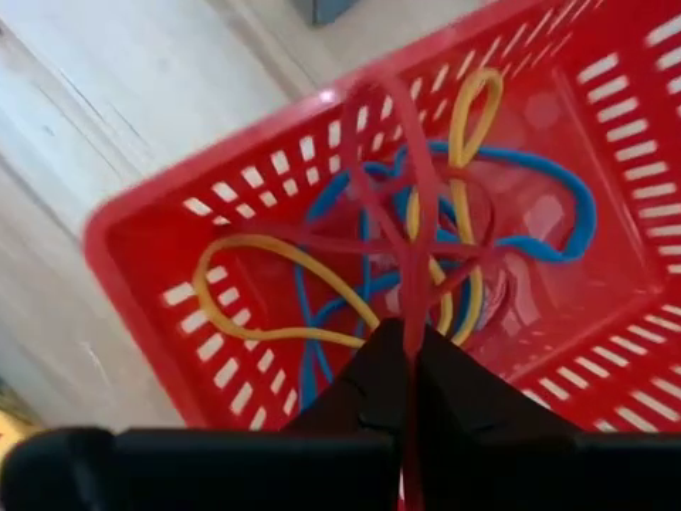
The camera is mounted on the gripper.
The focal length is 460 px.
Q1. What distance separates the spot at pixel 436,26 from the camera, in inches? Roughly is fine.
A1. The camera is 6 in from the spot at pixel 436,26.

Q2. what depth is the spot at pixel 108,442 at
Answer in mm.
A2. Depth: 35 mm.

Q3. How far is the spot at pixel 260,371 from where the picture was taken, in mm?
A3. Roughly 124 mm from the viewpoint.

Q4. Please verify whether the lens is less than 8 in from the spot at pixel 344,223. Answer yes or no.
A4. yes

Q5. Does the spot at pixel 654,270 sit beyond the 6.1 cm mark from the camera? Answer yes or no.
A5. yes

